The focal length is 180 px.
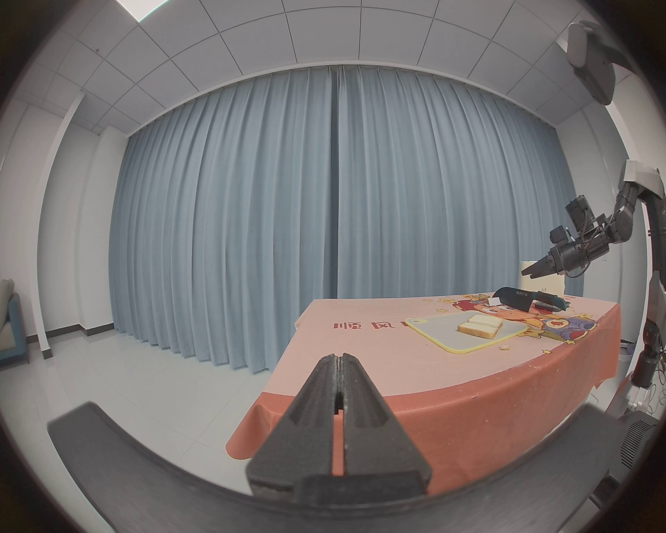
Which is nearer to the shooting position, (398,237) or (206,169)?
(398,237)

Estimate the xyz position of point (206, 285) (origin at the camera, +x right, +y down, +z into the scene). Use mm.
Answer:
(-1015, 162, 1285)

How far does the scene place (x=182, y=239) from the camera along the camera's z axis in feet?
4.25

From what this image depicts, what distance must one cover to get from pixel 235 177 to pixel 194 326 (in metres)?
1.31

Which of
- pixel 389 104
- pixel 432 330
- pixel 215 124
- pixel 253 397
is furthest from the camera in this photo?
pixel 215 124

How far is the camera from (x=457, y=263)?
3.883 feet

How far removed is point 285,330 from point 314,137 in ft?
4.92

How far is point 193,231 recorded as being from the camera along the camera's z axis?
51.02 inches

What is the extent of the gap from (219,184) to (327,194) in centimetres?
92.5

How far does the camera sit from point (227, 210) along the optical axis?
126.1 centimetres

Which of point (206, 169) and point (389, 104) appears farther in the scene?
point (206, 169)

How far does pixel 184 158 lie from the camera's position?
128.1 cm

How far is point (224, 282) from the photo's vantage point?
49.78 inches

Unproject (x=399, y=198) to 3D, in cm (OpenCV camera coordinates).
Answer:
(48.2, -47.3, 119.0)

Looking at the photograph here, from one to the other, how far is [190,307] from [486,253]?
2.47 meters

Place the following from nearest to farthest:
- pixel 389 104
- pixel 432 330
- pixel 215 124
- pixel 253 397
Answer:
pixel 432 330
pixel 253 397
pixel 389 104
pixel 215 124

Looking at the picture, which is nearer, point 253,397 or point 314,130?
point 253,397

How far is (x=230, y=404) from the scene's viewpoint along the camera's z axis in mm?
890

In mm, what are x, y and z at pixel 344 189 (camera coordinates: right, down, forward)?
(92, -521, 1191)

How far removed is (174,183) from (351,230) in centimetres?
173.7

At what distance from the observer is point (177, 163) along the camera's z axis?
1293 mm

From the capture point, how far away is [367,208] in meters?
1.19

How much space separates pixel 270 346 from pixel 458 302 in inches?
50.29
